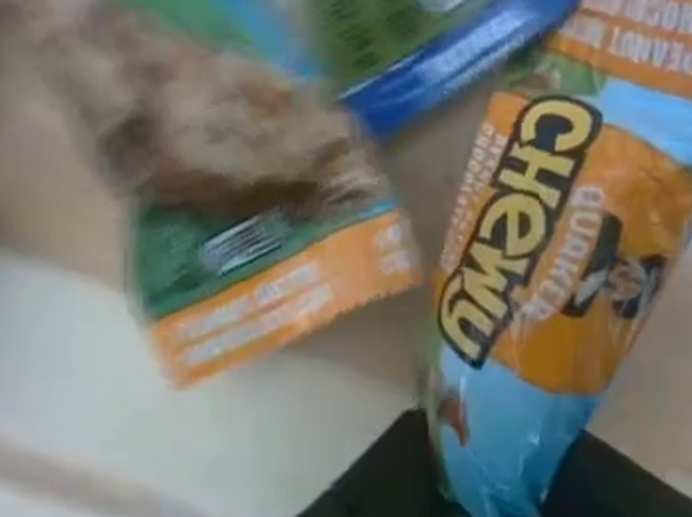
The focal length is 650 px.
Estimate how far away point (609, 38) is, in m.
0.08
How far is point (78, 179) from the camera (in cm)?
10.3
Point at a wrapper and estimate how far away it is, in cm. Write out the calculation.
Position in the image: (490, 484)
Edges: (447, 235), (637, 334)
Apparent size = √((637 - 447)² + (334 - 235)²) = 214 px
Physical size ≈ 2.8 cm
Distance from the camera = focal length · physical size / apparent size = 650 · 2.8 / 214 = 8.5 cm
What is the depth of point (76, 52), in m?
0.08
